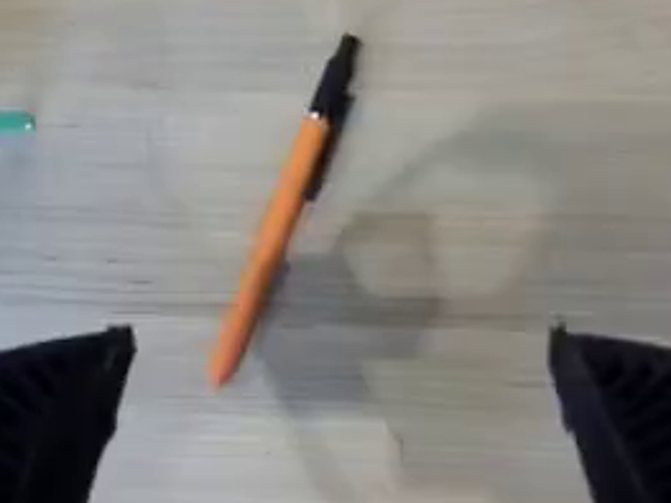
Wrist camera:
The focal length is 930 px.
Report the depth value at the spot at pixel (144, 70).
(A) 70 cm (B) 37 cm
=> (B)
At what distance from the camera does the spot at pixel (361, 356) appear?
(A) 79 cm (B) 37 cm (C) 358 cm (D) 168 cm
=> (B)
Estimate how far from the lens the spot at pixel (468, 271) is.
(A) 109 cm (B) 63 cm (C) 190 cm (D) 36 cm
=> (D)
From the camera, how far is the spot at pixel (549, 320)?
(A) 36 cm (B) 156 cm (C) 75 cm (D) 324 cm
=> (A)
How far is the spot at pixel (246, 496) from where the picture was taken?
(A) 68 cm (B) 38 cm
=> (B)
